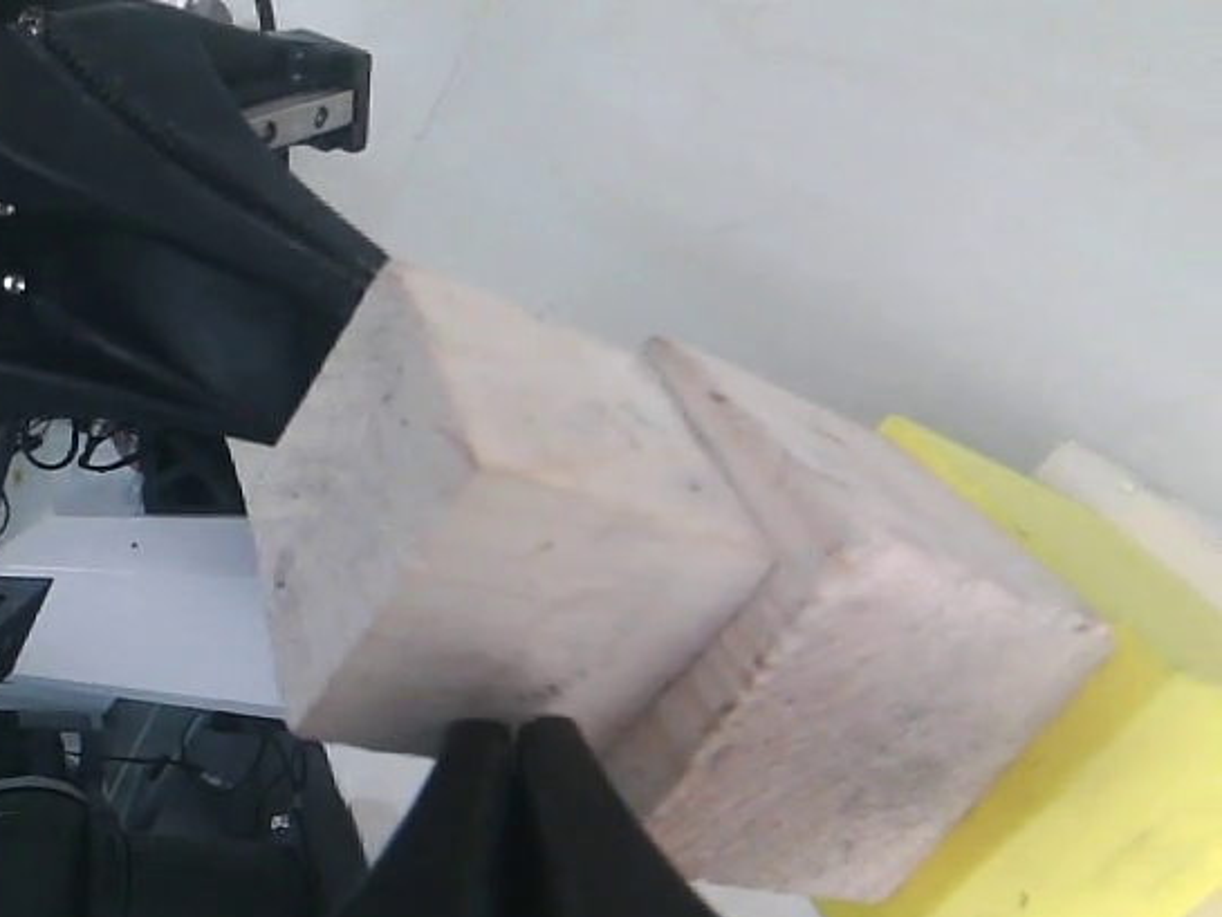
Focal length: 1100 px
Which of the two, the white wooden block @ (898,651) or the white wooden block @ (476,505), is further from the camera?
The white wooden block @ (898,651) is further away.

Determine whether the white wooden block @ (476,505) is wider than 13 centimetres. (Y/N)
N

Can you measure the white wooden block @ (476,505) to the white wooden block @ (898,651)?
It comes to 5.3 centimetres.

